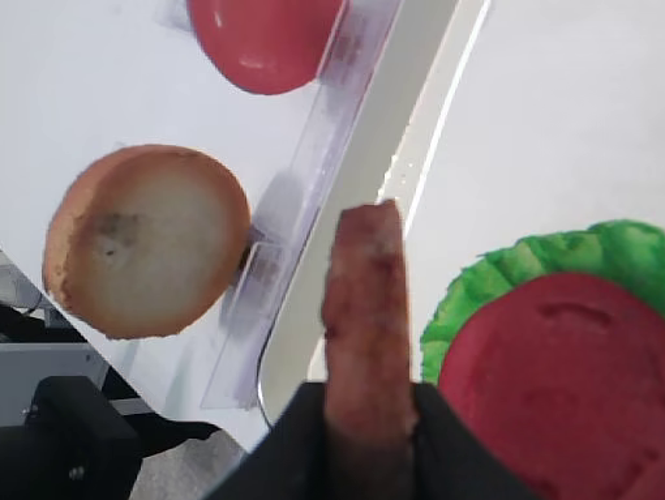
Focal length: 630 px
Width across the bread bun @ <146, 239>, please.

94 mm

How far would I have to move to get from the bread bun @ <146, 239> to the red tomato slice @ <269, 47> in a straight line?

102 mm

